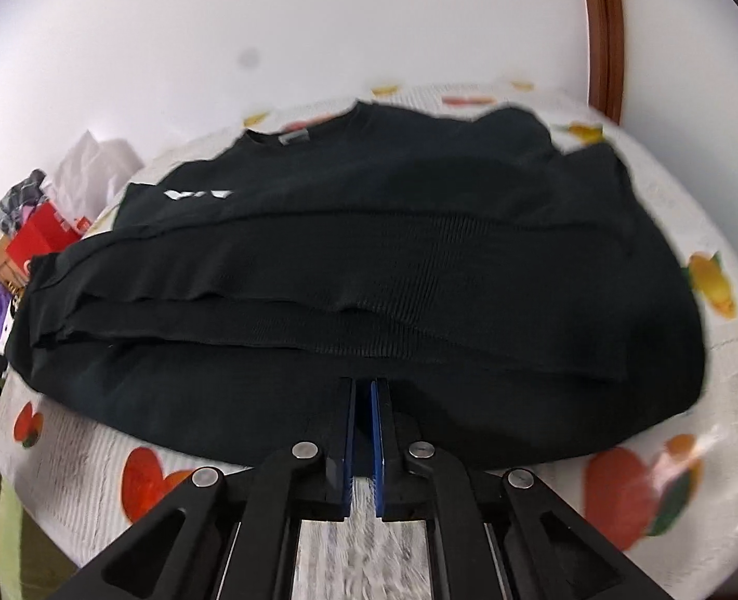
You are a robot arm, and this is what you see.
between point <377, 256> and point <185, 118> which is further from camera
point <185, 118>

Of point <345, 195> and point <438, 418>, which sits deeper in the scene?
point <345, 195>

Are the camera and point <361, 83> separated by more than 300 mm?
Yes

